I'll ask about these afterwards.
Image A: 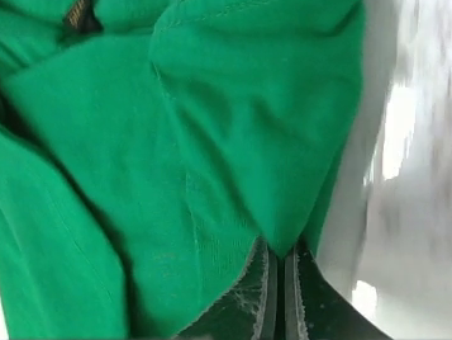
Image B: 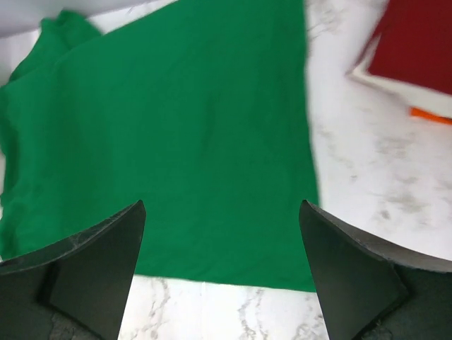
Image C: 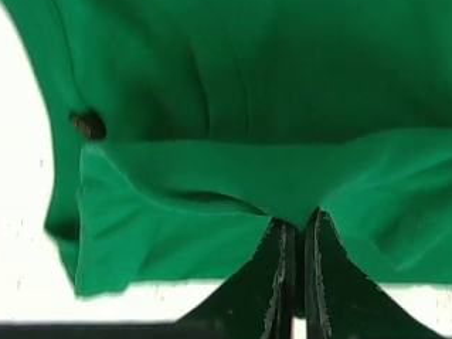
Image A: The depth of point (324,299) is 9 cm.
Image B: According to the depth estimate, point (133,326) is 43 cm from the camera.
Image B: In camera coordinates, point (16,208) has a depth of 49 cm.
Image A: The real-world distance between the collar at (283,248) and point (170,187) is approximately 5 cm.
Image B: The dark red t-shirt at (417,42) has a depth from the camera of 25 cm.
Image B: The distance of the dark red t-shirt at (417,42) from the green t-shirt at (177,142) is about 31 cm.
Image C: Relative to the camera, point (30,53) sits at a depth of 26 cm.
